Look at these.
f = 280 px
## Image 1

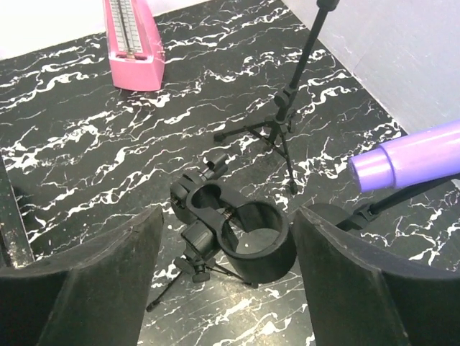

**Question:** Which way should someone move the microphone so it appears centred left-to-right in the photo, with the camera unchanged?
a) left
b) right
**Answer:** a)

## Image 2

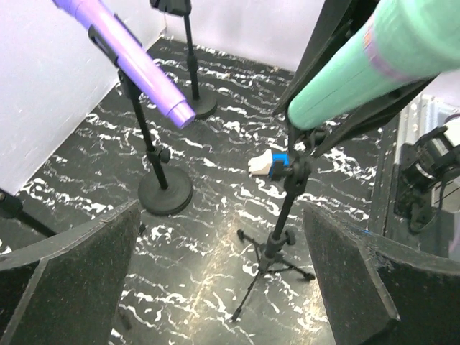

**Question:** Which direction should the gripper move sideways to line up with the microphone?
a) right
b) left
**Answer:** b)

